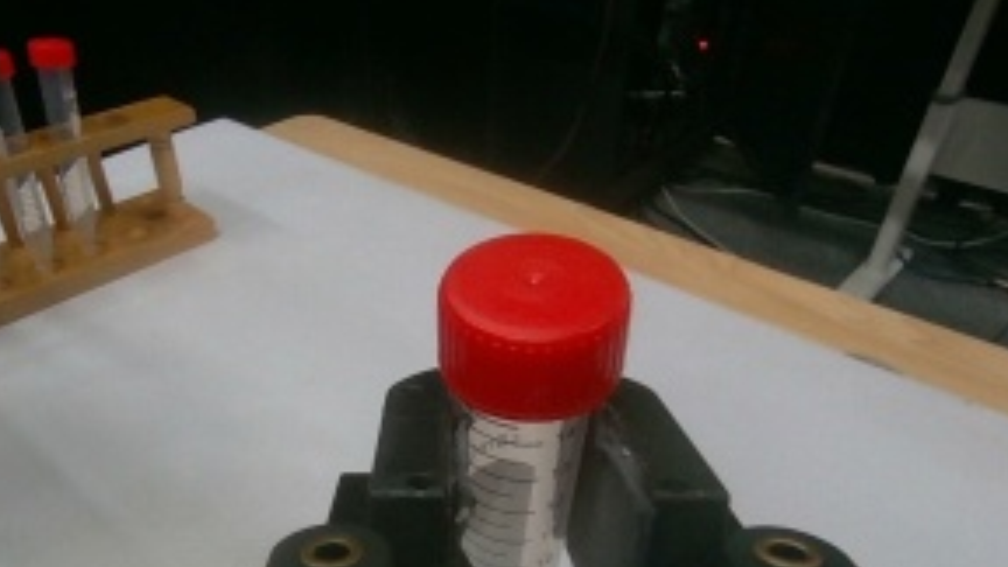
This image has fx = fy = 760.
Please tell me the depth of the red cap seen at (537, 295) as seen from the camera. Report lengths in centimetres.
Maybe 6.8 centimetres.

The red cap seen at (537, 295) width? Report lengths in centimetres.
Just about 1.7 centimetres.

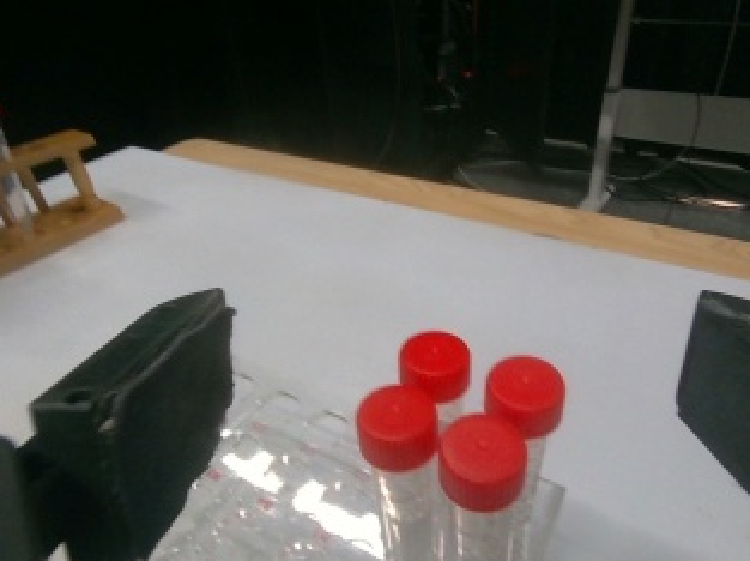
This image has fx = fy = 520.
Please tell me the depth of the red screw cap seen at (396, 413) as seen from the camera. Report lengths in centimetres.
Maybe 12.9 centimetres.

The red screw cap seen at (396, 413) width? Report lengths in centimetres.
Just about 1.9 centimetres.

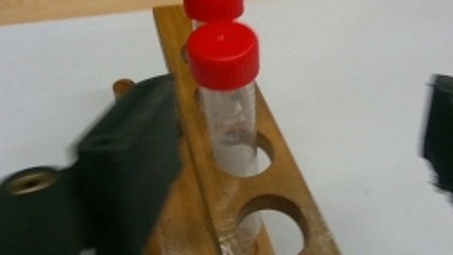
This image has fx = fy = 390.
Please tell me the depth of the red cap seen at (222, 43) as seen from the camera. Report lengths in centimetres.
Maybe 11.0 centimetres.

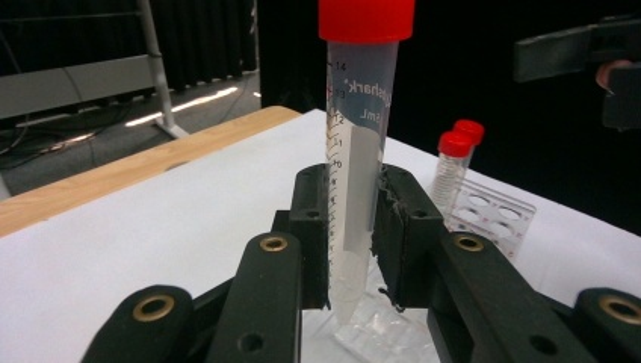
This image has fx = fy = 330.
Please tell me the depth of the red screw cap seen at (455, 142) as seen from the camera. Report lengths in centimetres.
Maybe 22.3 centimetres.

